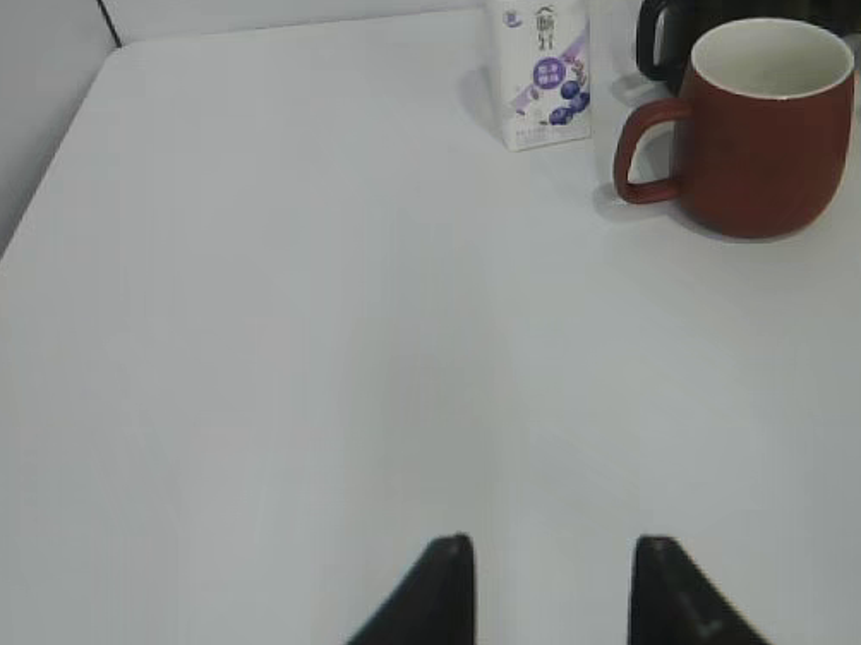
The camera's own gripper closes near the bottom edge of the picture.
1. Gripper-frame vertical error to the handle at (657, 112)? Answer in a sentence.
For the arm to point straight at the handle at (657, 112), its up/down shift in the end effector's frame is 4.5 cm up.
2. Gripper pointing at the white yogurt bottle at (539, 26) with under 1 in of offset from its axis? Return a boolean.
false
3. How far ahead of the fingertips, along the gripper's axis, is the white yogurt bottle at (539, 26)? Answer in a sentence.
The gripper's remaining advance to be level with the white yogurt bottle at (539, 26) is 40.1 cm.
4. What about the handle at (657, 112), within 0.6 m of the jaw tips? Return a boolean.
true
